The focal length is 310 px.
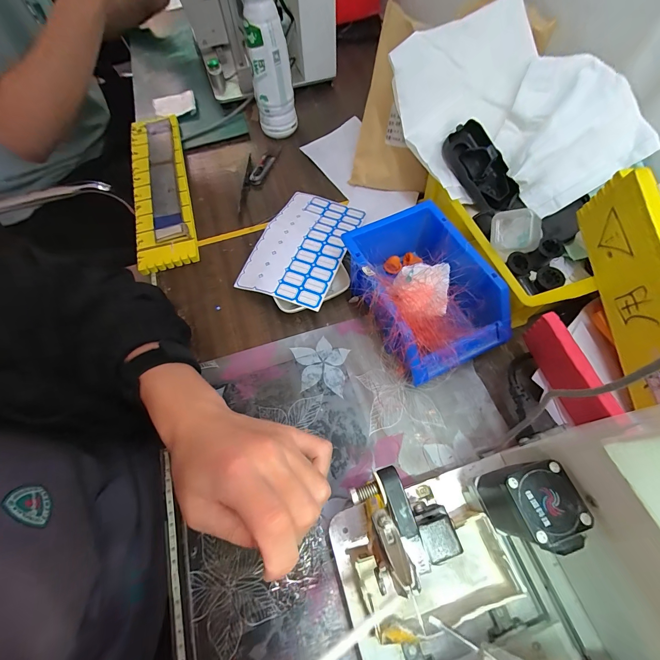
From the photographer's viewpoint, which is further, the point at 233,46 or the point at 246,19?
the point at 233,46

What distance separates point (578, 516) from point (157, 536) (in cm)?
44.2

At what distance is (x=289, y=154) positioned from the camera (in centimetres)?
55.5

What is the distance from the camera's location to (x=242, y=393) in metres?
0.349

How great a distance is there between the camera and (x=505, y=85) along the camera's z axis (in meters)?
0.386

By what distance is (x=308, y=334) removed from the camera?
0.380m

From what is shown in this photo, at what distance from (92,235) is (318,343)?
66.0 centimetres

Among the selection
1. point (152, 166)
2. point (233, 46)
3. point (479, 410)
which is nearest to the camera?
point (479, 410)

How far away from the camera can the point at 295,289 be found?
383 millimetres

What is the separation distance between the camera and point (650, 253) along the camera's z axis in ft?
0.813

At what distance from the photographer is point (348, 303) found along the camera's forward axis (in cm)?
40.1

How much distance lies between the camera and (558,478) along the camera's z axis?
203 millimetres

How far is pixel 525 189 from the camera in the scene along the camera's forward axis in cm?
37.8

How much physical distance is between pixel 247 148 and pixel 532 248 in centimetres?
49.3

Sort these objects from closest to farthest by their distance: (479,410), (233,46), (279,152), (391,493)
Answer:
1. (391,493)
2. (479,410)
3. (279,152)
4. (233,46)

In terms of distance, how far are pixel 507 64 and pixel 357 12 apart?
0.538 metres

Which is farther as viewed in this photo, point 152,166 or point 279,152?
point 279,152

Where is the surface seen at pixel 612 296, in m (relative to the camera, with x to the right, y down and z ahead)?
(0.267, -0.032, 0.292)

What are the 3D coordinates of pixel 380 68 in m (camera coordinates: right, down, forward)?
(0.070, -0.362, 0.427)

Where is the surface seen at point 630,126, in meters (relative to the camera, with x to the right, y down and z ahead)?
(0.327, -0.222, 0.336)

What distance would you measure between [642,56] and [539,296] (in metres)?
0.280

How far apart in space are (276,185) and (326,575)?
20.96 inches

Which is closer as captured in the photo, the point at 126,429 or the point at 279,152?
the point at 126,429
